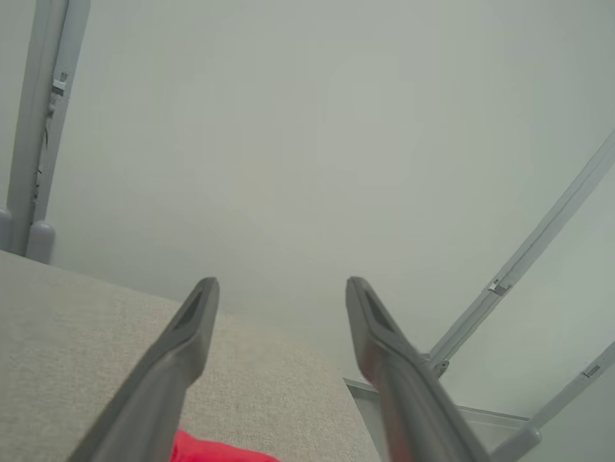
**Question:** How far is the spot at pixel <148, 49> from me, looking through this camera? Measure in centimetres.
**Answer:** I'd estimate 48.0 centimetres.

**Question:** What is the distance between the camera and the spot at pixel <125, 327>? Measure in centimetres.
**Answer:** 26.9 centimetres from the camera.

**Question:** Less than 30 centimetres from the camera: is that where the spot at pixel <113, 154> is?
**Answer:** no

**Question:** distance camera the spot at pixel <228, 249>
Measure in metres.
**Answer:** Around 0.628 metres.

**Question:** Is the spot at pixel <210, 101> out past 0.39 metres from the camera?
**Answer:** yes

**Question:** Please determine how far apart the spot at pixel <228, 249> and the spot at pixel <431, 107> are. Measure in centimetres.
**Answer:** That's roughly 46.0 centimetres.

